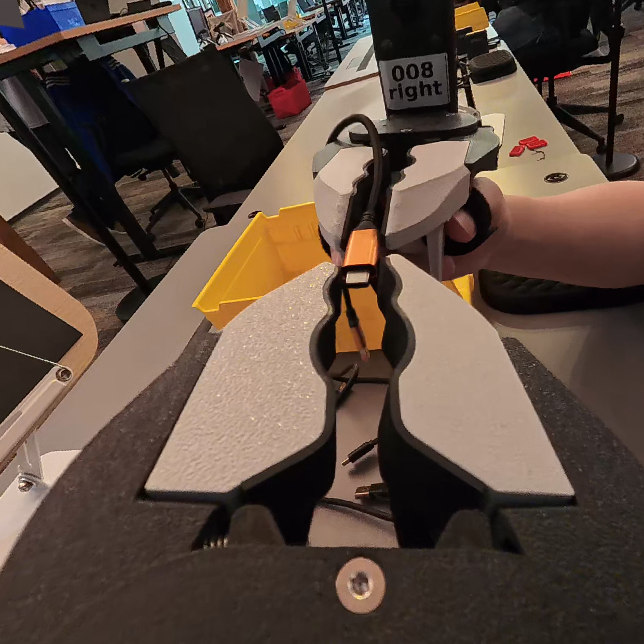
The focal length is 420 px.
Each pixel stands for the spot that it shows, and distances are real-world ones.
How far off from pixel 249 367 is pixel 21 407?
344 mm

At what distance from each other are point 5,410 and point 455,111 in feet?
1.289

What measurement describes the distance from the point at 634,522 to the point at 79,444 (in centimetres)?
58.2

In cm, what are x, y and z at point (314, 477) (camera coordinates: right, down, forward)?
(-0.1, 2.6, 7.3)

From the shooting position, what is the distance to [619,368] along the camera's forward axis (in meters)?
0.349

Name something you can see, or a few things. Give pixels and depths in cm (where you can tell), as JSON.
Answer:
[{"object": "black usb-c cable", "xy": [378, 176]}, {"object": "yellow bin", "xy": [256, 279], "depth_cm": 58.6}, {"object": "grey table", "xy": [595, 360], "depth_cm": 36.2}]

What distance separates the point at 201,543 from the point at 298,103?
5.120m

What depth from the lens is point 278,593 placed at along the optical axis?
52 millimetres

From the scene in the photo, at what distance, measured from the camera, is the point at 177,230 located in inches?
119.76

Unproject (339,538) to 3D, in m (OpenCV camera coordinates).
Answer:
(0.017, 0.166, 0.336)

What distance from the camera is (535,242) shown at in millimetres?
327

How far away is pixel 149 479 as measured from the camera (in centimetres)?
6.9

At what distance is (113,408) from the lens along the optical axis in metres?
0.559

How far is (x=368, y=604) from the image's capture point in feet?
0.177

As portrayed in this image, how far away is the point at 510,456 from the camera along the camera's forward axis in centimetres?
6.8
